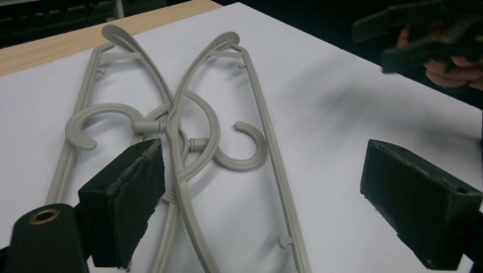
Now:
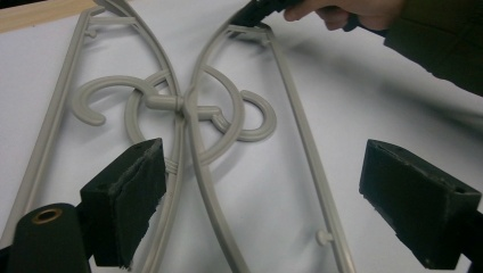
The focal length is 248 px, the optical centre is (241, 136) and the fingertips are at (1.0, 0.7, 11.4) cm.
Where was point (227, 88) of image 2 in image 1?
[204, 109]
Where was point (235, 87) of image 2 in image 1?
[211, 108]
